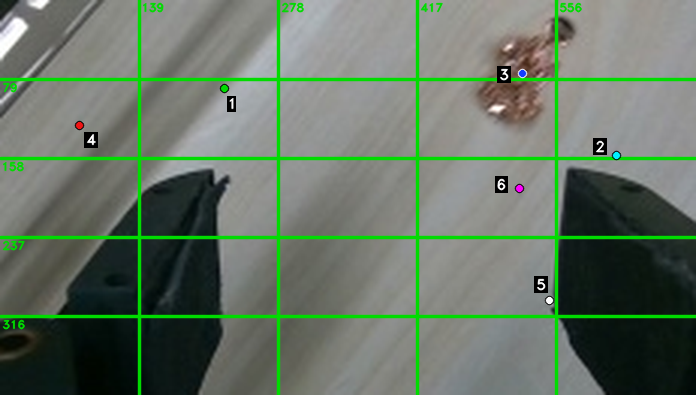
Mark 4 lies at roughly 147 mm from the camera.
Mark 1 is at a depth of 151 mm.
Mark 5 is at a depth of 155 mm.
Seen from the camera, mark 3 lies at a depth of 158 mm.
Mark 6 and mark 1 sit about 73 mm from each other.
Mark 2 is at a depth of 159 mm.
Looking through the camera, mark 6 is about 156 mm away.
